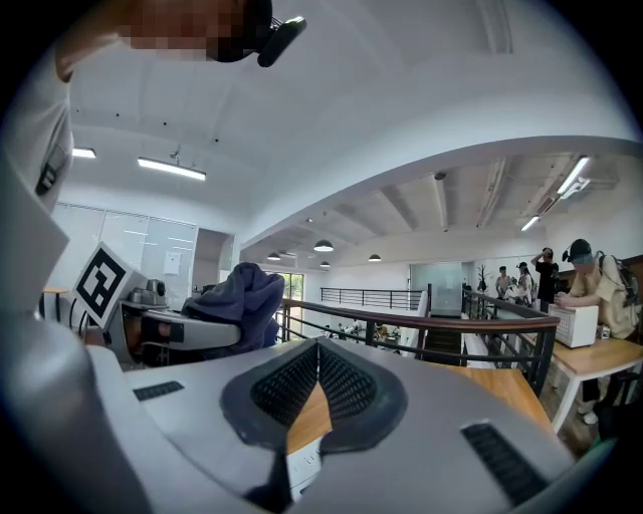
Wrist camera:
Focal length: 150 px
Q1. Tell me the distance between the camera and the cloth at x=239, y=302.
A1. Roughly 0.5 feet.

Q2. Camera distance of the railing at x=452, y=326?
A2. Its depth is about 2.3 feet.

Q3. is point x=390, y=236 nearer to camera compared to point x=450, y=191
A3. no

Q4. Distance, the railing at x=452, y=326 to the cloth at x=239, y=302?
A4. Around 3.6 feet, point to point.

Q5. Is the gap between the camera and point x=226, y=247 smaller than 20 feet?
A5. yes

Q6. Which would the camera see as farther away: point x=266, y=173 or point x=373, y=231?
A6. Point x=373, y=231.

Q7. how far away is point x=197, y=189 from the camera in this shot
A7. Looks like 8.4 feet.

